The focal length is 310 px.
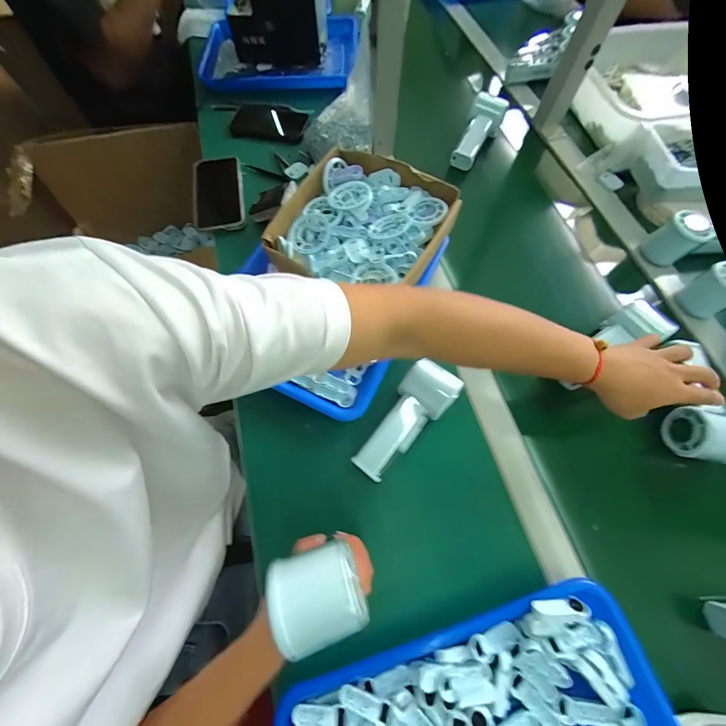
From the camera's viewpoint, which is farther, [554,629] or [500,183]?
[500,183]

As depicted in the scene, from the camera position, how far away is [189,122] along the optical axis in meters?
0.650

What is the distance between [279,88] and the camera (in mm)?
649

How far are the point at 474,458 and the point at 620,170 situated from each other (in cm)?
56.2

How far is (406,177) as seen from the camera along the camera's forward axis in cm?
44.7

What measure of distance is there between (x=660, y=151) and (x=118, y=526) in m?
0.765

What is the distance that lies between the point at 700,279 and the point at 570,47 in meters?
0.414

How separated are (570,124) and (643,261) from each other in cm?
30.8

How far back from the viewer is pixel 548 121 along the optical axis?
59.4 centimetres

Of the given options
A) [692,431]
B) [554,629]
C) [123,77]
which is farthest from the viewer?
[123,77]

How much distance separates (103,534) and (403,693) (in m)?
0.300

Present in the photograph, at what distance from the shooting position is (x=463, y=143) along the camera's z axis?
1.810 ft

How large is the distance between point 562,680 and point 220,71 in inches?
43.53

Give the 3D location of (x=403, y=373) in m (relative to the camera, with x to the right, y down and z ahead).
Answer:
(0.050, 0.013, 0.381)

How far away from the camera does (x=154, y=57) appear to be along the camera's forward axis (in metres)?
0.673

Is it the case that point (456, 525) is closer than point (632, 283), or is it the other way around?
point (456, 525)

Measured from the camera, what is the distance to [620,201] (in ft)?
1.852

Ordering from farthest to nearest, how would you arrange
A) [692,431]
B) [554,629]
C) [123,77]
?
[123,77] > [692,431] > [554,629]

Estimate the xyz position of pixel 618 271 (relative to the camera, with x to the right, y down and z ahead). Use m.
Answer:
(0.437, -0.156, 0.539)

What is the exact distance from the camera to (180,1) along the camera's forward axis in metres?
0.716

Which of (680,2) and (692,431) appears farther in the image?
(680,2)

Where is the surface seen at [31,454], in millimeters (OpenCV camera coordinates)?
(-145, 40, 138)

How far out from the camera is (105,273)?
14.6cm
